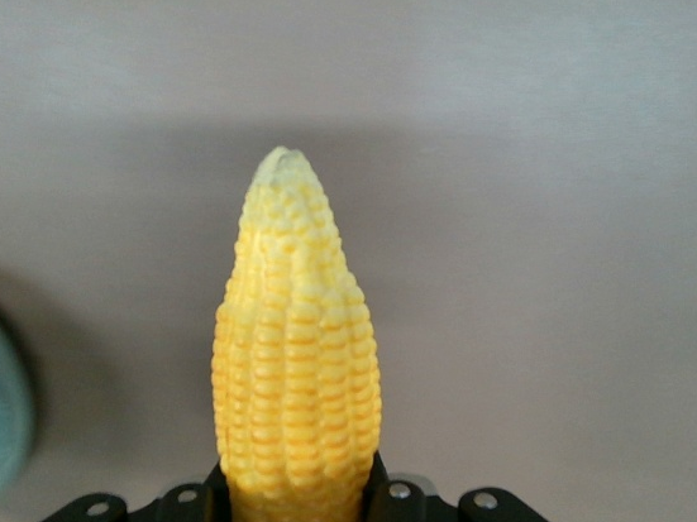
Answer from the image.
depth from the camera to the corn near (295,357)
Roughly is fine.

Approx. 4 in

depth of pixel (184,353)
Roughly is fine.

Approx. 14 in

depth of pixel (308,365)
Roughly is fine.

Approx. 4 in

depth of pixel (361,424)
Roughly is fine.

Approx. 5 in

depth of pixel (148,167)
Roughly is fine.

Approx. 13 in

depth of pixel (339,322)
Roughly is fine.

Approx. 5 in

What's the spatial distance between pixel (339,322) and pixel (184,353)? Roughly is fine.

Approx. 11 in

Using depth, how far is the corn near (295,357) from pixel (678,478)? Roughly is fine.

Approx. 13 in

